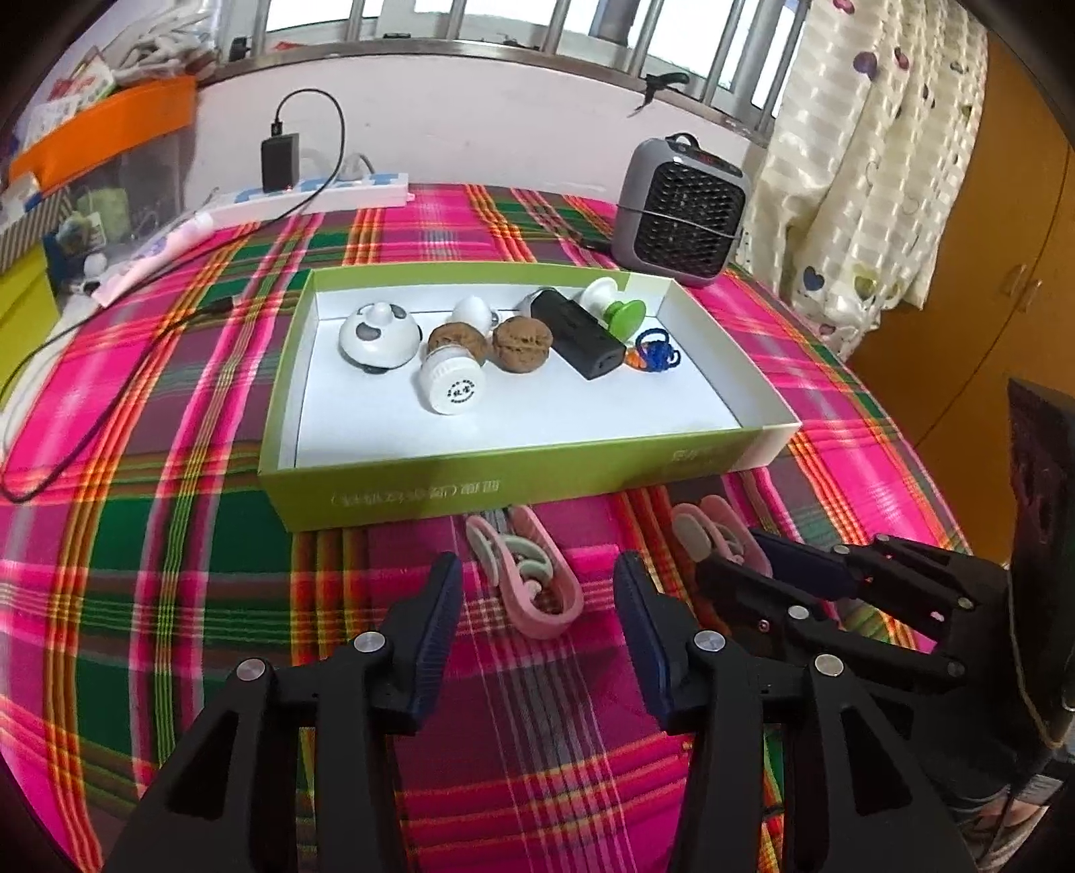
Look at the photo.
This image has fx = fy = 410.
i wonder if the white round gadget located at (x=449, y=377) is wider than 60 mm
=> No.
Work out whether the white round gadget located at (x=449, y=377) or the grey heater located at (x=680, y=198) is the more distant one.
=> grey heater
